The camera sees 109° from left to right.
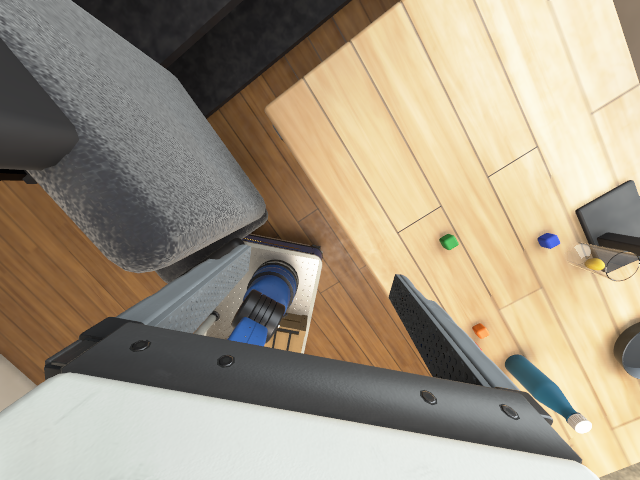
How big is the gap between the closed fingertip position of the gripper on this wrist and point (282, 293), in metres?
0.713

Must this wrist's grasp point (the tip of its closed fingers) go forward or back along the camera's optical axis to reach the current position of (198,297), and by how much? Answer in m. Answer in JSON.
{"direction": "back", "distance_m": 0.089}

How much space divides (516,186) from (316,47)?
3.619 feet

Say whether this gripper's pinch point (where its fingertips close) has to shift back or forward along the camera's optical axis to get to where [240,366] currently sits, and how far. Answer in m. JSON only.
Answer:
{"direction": "back", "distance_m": 0.142}

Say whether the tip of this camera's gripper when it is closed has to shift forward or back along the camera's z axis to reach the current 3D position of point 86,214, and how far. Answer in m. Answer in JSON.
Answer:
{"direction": "forward", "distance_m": 0.035}

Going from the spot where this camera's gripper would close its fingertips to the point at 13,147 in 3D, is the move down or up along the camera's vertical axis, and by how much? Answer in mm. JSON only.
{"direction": "up", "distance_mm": 107}

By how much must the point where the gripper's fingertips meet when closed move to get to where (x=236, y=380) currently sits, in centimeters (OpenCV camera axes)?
(-2.3, 0.7, -14.7)

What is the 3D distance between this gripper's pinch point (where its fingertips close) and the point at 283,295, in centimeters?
71.1

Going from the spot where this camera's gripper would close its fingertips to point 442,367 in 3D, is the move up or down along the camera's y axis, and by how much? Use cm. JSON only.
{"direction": "down", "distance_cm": 3.6}

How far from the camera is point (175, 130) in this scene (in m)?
0.437

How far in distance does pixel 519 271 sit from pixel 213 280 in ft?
2.416

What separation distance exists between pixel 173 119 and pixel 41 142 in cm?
29.0

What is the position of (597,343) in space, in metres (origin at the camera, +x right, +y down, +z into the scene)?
(0.767, 0.286, 0.635)

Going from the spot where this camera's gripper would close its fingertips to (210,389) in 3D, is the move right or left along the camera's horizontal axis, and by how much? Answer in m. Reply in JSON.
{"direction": "left", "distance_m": 0.028}

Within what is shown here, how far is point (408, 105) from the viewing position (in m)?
0.506

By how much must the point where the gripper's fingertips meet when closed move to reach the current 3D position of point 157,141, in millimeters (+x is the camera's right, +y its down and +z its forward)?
(-254, -182, 152)

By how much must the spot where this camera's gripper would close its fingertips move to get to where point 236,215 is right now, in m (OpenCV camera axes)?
(-0.174, -0.080, 0.268)

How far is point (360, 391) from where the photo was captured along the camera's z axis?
63 mm

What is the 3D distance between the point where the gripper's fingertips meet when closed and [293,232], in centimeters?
114.3

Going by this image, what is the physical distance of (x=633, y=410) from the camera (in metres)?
0.686
